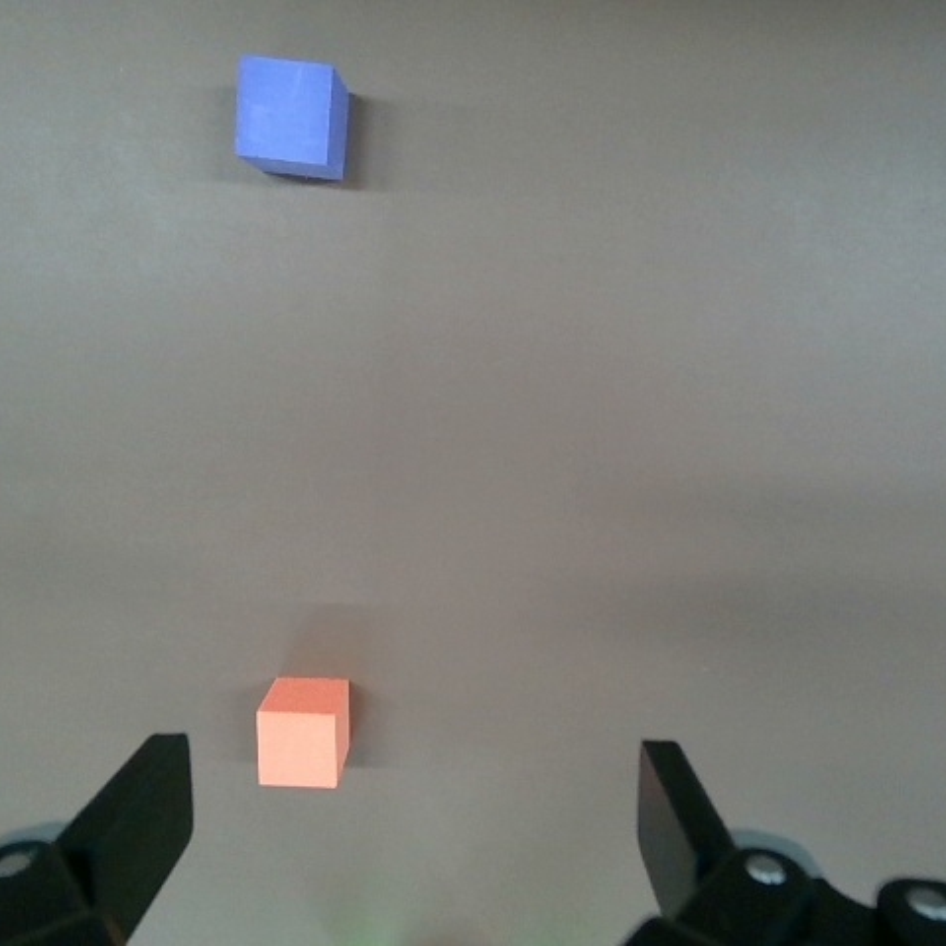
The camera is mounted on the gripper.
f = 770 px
Euclidean distance the purple block at (292, 117) to the orange block at (304, 732) - 43.4 cm
the orange block at (304, 732) width, estimated - 7.4 cm
